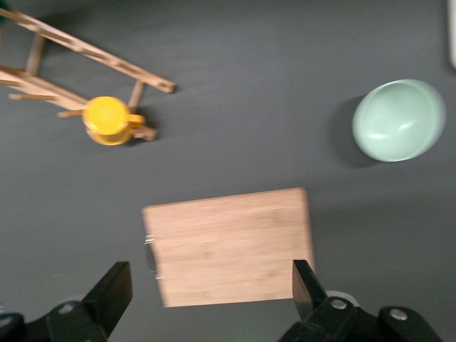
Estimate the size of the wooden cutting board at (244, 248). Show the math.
Actual size ≈ 33.5 cm
Edges: (156, 259), (310, 240)
Size in pixels = √((310 − 156)² + (259 − 240)²) = 155 px
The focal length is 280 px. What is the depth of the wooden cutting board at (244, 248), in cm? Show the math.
Depth = focal length × actual size / size in pixels = 280 × 33.5 / 155 = 60.5 cm
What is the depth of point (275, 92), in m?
0.524
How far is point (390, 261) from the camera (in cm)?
56.6
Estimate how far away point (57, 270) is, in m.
0.647
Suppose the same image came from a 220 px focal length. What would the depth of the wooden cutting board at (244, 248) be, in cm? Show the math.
Depth = focal length × actual size / size in pixels = 220 × 33.5 / 155 = 47.5 cm
